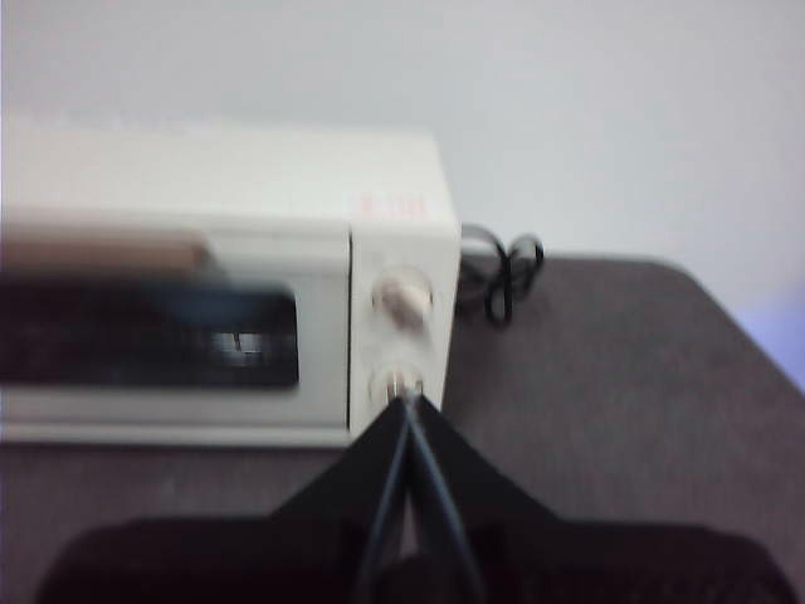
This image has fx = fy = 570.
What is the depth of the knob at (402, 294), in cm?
36.1
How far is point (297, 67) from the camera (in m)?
0.644
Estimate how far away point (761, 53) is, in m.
0.656
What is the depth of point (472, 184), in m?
0.727
